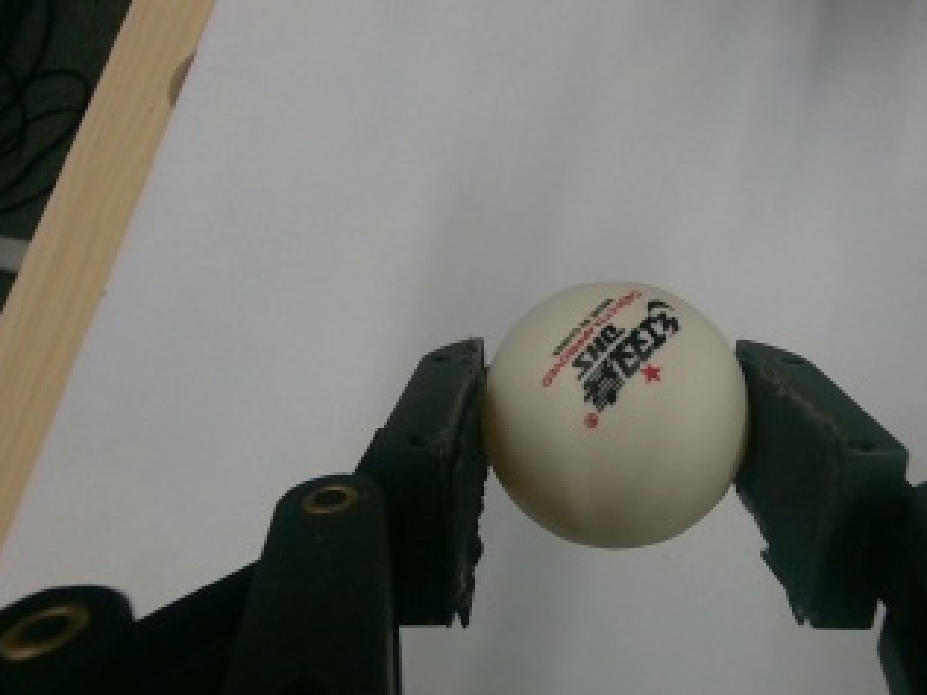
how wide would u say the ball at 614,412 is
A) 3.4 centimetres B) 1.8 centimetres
A

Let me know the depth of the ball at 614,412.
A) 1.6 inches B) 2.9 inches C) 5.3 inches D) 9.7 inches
B

